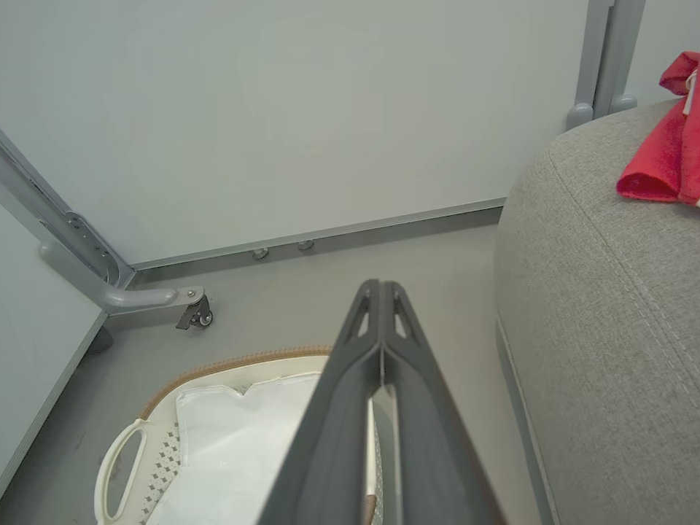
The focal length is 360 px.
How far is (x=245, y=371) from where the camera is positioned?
47.5 cm

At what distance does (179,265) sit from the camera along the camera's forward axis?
917 mm

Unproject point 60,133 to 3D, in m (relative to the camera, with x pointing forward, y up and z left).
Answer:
(0.615, 0.219, 0.493)

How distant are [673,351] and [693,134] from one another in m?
0.135

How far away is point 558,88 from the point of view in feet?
1.742

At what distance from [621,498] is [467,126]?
20.98 inches

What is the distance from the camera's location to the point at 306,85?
54.8 cm

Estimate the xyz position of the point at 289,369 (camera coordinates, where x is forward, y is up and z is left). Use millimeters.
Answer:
(471, -140, 78)

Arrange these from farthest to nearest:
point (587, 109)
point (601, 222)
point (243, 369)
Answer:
1. point (587, 109)
2. point (243, 369)
3. point (601, 222)

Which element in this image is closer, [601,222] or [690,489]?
[690,489]

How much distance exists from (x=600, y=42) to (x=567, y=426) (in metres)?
0.539

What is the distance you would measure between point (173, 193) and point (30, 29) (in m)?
0.301

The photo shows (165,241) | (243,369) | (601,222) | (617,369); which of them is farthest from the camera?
(165,241)

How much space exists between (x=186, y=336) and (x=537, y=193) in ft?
2.253

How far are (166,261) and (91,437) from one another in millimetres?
363

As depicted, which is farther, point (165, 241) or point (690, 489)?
point (165, 241)

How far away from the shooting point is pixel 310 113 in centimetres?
57.6

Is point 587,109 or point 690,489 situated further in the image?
point 587,109

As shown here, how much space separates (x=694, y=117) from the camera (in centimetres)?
20.4

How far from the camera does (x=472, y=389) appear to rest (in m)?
0.507

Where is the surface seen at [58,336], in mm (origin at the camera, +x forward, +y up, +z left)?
(631, -129, 505)

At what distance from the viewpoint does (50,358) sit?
0.613 m

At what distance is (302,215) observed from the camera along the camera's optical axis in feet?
2.355
